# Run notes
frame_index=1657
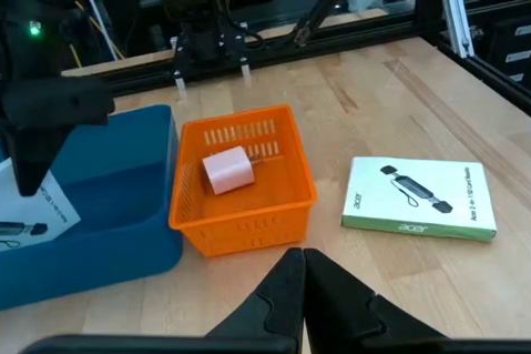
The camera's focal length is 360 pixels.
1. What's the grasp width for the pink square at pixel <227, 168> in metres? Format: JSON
{"result_m": 0.046}
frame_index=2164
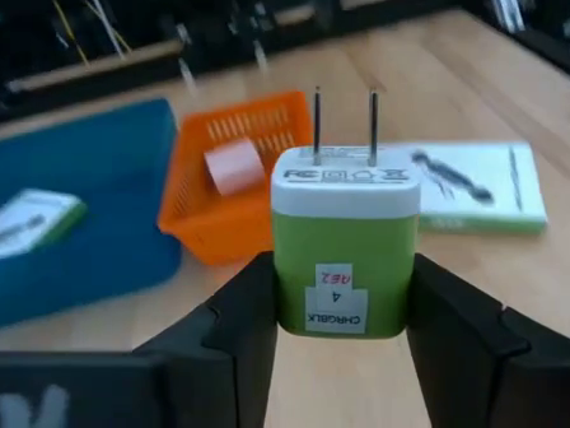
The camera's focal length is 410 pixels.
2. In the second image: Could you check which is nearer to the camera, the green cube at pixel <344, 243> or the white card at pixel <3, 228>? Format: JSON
{"result": "green cube"}
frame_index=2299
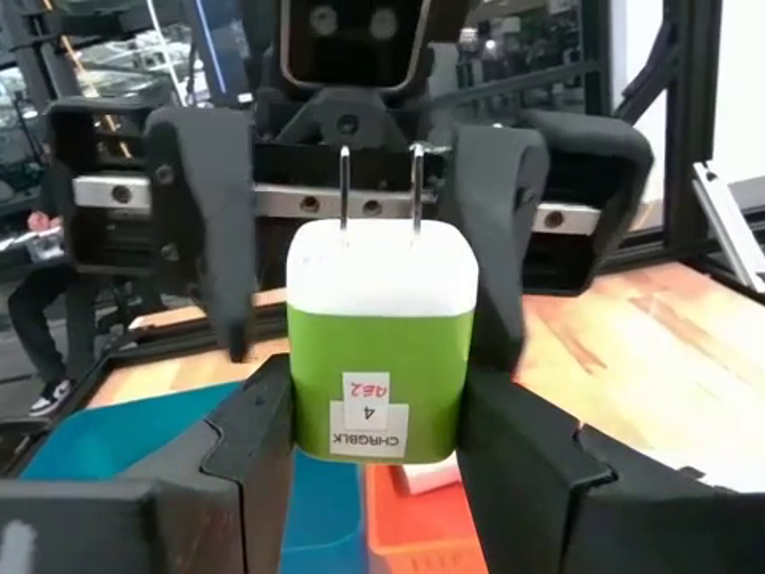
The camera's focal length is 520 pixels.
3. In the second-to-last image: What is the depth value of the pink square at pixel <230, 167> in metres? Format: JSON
{"result_m": 0.351}
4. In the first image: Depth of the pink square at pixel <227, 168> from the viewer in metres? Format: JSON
{"result_m": 0.354}
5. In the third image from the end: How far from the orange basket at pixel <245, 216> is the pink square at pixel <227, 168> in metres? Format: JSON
{"result_m": 0.100}
